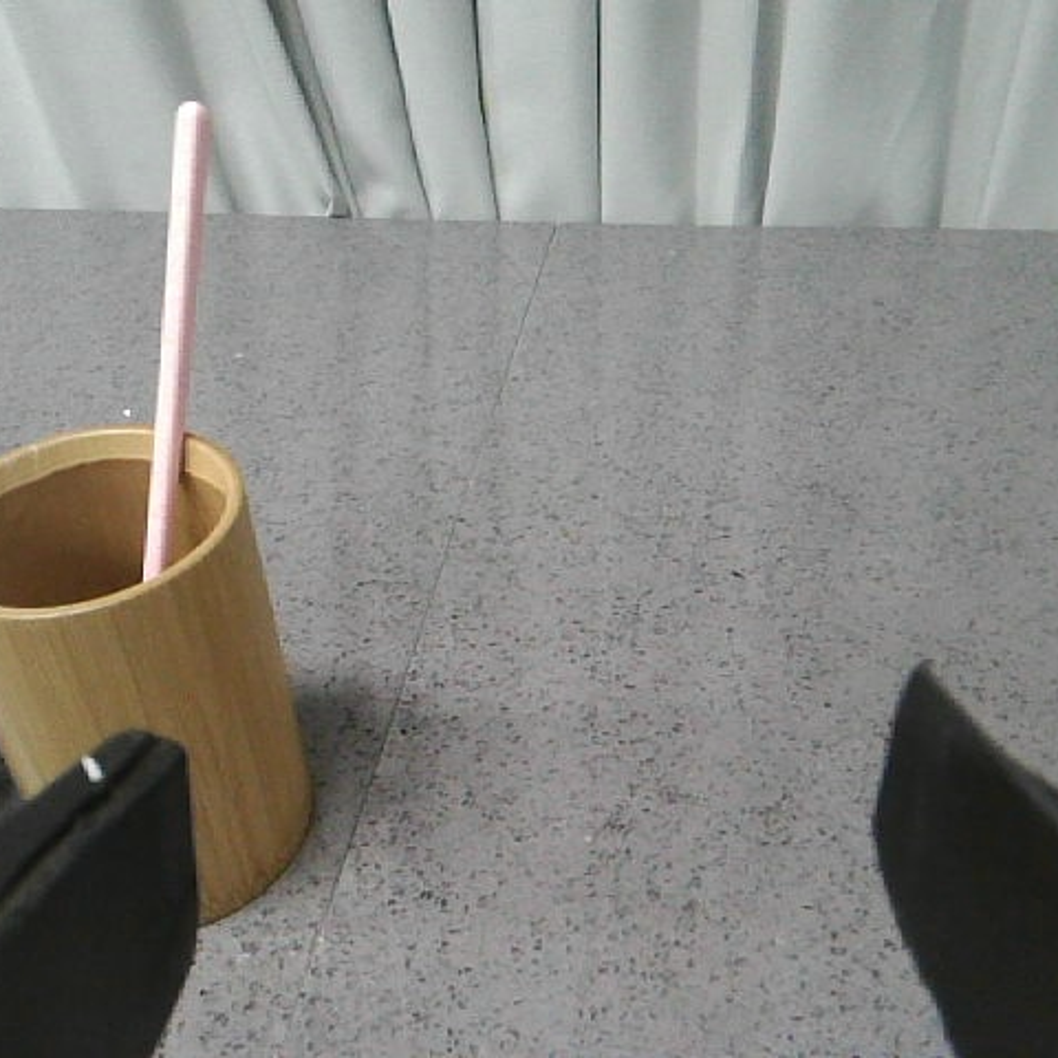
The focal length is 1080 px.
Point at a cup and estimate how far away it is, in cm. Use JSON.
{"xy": [80, 651], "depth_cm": 25.8}
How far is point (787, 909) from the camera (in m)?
0.326
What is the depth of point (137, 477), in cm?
31.6
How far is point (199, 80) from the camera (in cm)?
75.4
